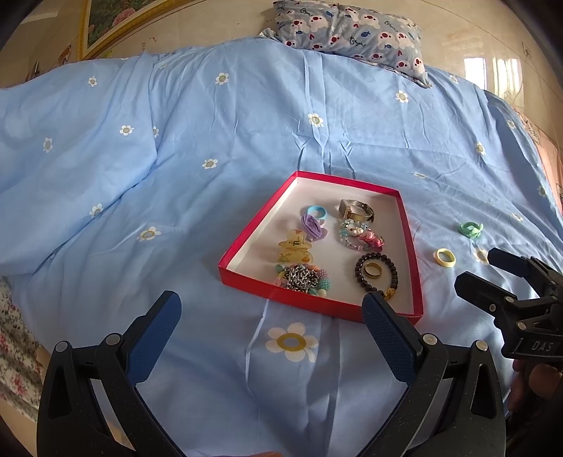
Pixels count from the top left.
I'm trying to figure out if the spot at x=444, y=211 or the spot at x=137, y=81 is closer to the camera. Which?
spot at x=444, y=211
What's the straight distance from the spot at x=303, y=407 over to the spot at x=137, y=81, in m? Just the number.
0.995
Give me the range from the camera to the spot at x=193, y=396. In m, please. Just the number.
0.138
Does the spot at x=402, y=140 fall at a range of less than 0.2 metres from the camera?
no
Could you work out the distance between the spot at x=193, y=396 and the spot at x=444, y=211, in m? Just the number.
0.487
From where this photo was taken, how far away is the spot at x=396, y=284, in m? Just the number.
0.211
Between the spot at x=263, y=408 and the spot at x=402, y=140, what's the distance, in m? Just the number.
0.688
How far away does the spot at x=263, y=408 sit from the point where this was shot, in m? Just the number.
0.127
